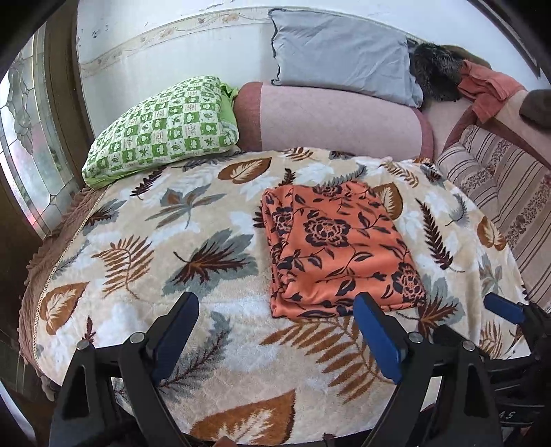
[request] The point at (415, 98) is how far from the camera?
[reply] 645 mm
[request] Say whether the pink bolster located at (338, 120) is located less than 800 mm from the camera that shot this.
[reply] Yes
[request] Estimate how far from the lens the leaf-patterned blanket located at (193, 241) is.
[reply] 371 mm
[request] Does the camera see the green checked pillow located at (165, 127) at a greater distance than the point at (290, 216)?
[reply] Yes
